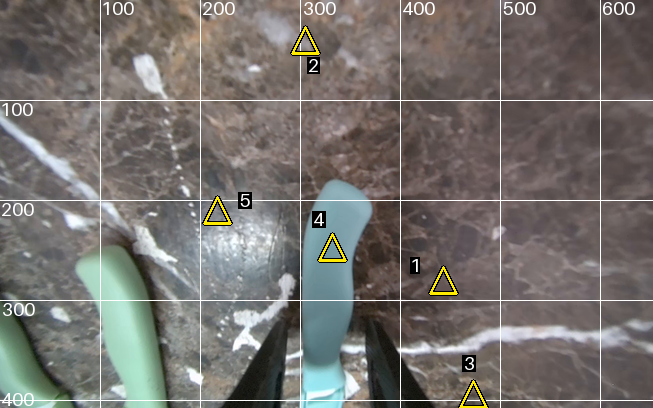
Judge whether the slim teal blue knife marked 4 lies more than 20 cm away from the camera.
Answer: nope
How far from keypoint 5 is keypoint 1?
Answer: approx. 8.8 cm
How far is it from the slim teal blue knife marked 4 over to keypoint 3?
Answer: approx. 10.3 cm
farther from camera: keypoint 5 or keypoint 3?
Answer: keypoint 3
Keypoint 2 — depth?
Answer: approx. 6.4 cm
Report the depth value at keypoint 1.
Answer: approx. 8.7 cm
